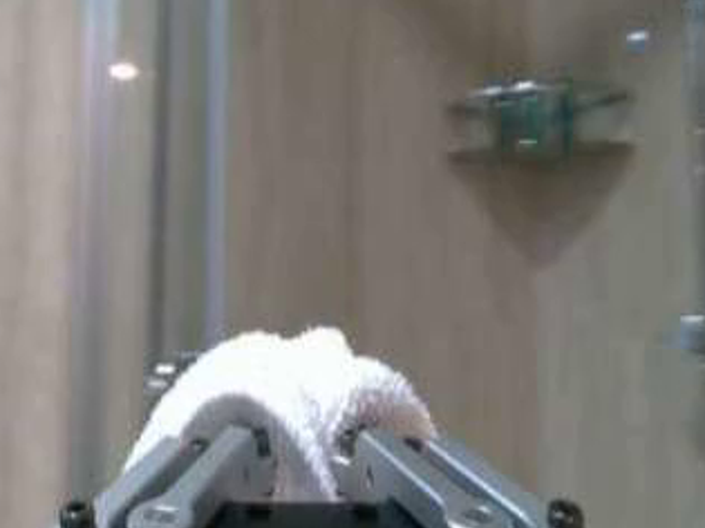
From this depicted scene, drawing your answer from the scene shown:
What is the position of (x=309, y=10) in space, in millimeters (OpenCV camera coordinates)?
(-74, -328, 1223)

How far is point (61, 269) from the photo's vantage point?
101.4cm

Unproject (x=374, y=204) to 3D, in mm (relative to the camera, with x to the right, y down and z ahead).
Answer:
(36, -80, 1280)

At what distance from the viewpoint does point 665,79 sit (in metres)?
1.22

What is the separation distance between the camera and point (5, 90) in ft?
3.22

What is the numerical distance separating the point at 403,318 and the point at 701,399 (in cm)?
45.3

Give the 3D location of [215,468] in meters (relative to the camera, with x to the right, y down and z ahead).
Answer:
(-0.029, 0.032, 0.152)

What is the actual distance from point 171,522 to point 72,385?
94.8 cm

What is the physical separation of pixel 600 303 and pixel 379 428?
120.1 centimetres

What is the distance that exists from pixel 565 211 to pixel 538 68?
0.714ft

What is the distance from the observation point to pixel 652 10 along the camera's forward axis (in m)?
1.25

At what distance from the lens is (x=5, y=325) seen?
97.7cm

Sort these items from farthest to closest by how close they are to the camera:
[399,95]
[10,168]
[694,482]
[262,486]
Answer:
[399,95] → [694,482] → [10,168] → [262,486]

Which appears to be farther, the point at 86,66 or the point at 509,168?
the point at 509,168

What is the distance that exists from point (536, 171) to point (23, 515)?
1002 millimetres

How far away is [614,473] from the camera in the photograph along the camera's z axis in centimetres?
127.2

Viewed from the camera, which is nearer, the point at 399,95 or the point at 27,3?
the point at 27,3

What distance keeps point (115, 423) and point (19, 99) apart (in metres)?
0.38

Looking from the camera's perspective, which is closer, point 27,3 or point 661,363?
point 27,3

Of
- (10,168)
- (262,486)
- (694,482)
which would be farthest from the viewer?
(694,482)

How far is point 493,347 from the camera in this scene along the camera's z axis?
138.5cm

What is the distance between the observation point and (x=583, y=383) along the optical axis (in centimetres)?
133.3

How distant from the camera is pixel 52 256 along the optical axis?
3.314 ft
